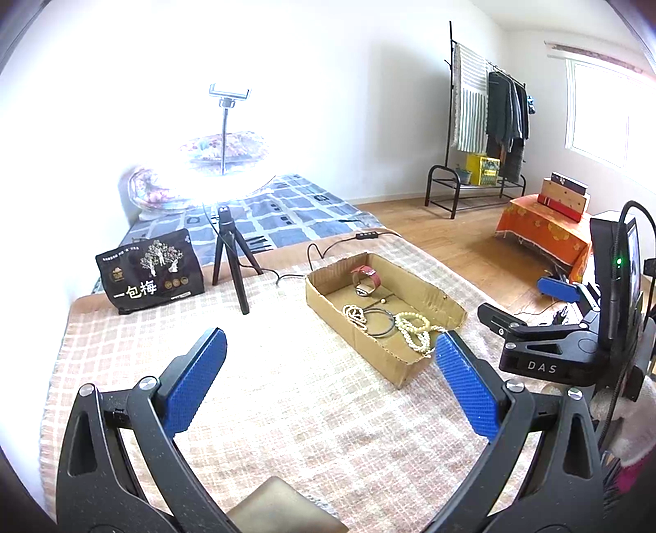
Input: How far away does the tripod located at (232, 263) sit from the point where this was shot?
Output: The distance between the camera and the tripod located at (232, 263) comes out to 17.9 in.
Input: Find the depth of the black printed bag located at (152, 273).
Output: Seen from the camera, the black printed bag located at (152, 273) lies at a depth of 17.0 in.
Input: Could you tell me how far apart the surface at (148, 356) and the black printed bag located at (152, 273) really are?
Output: The straight-line distance between the surface at (148, 356) and the black printed bag located at (152, 273) is 7.0 in.
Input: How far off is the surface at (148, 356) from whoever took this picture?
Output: The range from the camera to the surface at (148, 356) is 13.3 in.
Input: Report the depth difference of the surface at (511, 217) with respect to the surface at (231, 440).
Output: With the surface at (231, 440) set to zero depth, the surface at (511, 217) sits at 44.5 in.
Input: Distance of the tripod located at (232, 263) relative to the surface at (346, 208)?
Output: Measured point to point, the surface at (346, 208) and the tripod located at (232, 263) are 25.8 in apart.
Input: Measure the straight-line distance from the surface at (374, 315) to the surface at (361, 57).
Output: From the surface at (374, 315) to the surface at (361, 57) it is 73.0 in.
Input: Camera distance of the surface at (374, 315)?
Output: Judging by eye, the surface at (374, 315) is 17.6 in from the camera.
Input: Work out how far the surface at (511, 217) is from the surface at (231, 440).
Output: Measured point to point, the surface at (511, 217) and the surface at (231, 440) are 72.4 in apart.
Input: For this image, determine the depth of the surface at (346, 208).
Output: Judging by eye, the surface at (346, 208) is 40.2 in from the camera.
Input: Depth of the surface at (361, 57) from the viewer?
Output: The depth of the surface at (361, 57) is 55.5 in.
